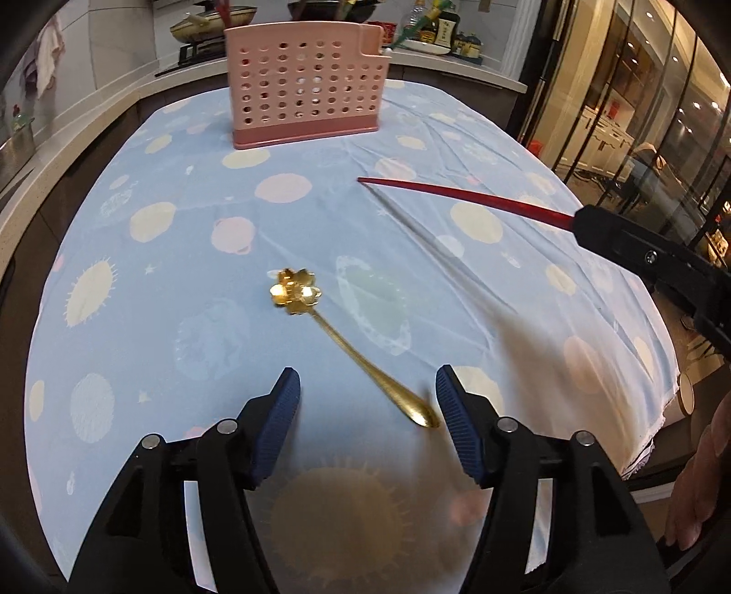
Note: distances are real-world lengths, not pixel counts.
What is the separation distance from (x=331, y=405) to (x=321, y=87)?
0.305 metres

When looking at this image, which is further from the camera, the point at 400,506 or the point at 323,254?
the point at 323,254

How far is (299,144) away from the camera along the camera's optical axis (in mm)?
276

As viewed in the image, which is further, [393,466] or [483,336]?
[483,336]

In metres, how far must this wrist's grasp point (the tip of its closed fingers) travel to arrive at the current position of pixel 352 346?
0.025

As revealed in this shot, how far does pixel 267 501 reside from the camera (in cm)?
10.1

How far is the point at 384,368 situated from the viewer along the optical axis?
0.485 feet

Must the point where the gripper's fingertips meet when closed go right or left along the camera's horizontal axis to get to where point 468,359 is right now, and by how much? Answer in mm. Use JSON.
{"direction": "right", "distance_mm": 61}

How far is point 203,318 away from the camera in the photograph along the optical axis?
0.150m

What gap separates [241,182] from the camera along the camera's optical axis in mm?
225

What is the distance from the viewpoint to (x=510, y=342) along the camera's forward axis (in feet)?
0.543

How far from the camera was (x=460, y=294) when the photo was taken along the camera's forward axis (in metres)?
0.182

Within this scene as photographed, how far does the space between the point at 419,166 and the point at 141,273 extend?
0.915ft

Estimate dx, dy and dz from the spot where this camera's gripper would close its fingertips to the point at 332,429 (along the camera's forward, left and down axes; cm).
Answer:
(-0.4, 1.6, 3.0)

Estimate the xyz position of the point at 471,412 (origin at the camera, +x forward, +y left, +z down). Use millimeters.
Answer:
(84, -35, 39)

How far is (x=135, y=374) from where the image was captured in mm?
121

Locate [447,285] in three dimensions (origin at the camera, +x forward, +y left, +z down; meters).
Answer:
(0.186, -0.055, -0.008)

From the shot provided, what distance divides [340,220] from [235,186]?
0.109 metres

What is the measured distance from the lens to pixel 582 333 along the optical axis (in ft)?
0.580

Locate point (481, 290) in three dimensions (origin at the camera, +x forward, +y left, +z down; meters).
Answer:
(0.187, -0.081, -0.005)

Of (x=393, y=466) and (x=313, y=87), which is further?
(x=313, y=87)

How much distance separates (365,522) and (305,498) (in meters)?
0.031

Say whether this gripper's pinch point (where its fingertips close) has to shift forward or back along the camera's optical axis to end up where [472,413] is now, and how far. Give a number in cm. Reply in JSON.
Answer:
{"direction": "back", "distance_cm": 4.6}

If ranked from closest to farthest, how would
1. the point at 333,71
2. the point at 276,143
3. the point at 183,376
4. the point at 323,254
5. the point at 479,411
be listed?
the point at 479,411, the point at 183,376, the point at 323,254, the point at 333,71, the point at 276,143

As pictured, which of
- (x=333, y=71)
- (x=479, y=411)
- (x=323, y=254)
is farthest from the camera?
(x=333, y=71)

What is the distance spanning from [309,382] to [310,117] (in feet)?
0.929

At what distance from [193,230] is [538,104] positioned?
1216 mm
